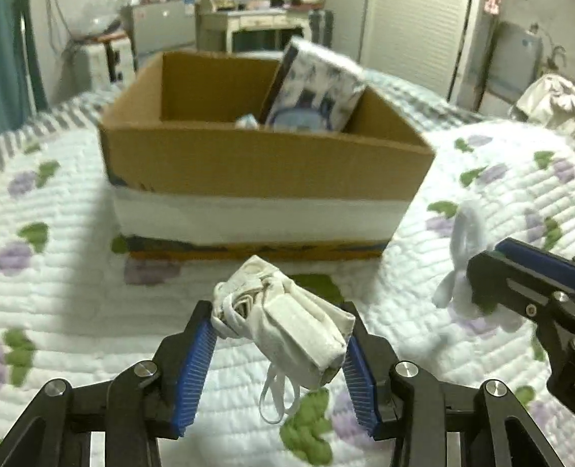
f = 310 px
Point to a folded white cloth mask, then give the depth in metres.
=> (292, 326), 0.089 m
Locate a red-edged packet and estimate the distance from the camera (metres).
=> Not found
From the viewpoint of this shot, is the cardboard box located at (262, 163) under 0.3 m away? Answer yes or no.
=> Yes
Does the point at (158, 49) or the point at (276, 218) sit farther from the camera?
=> point at (158, 49)
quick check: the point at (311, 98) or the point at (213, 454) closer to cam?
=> point at (213, 454)
